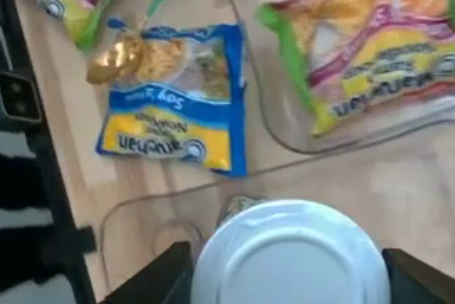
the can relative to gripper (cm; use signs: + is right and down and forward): -0.2, 0.0, -1.5
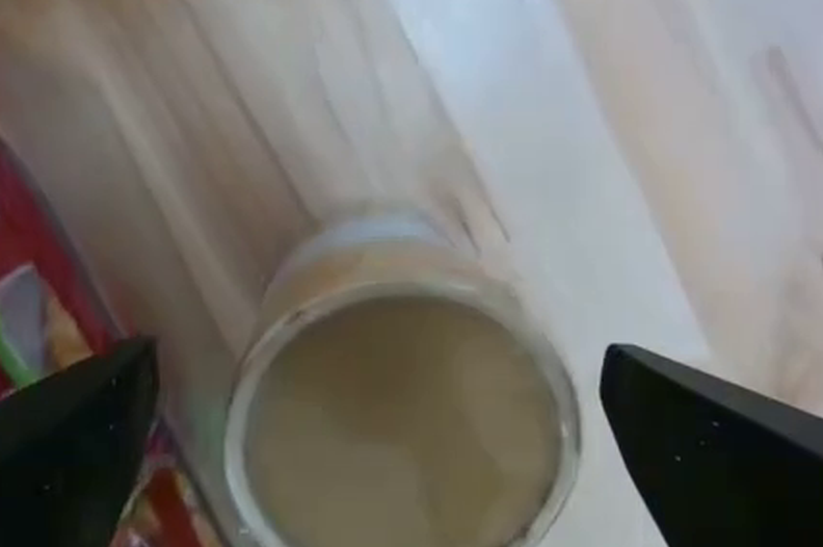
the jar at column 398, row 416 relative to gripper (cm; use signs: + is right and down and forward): 0.1, 0.4, -0.9
